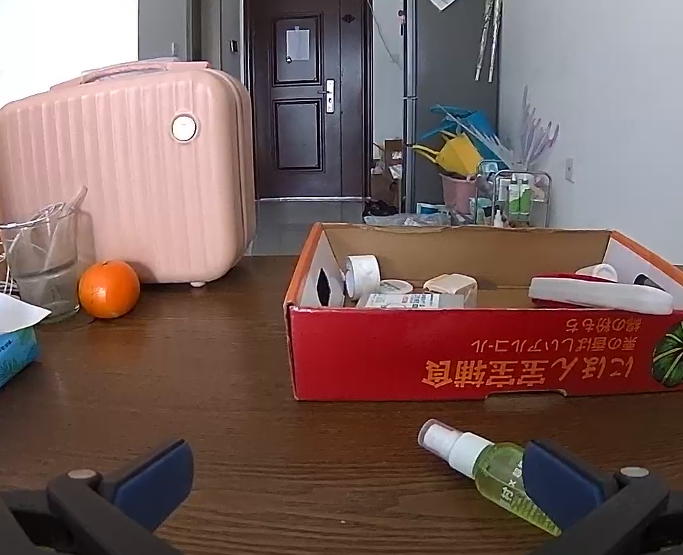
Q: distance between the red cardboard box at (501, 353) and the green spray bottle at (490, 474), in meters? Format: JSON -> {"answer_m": 0.106}
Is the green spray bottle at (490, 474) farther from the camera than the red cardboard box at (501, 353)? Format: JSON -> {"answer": false}
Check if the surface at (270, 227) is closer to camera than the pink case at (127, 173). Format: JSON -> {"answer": false}
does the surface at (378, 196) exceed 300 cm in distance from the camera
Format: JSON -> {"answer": true}
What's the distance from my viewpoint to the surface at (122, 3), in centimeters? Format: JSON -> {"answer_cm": 236.1}
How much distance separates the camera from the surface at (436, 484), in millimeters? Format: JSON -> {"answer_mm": 267}
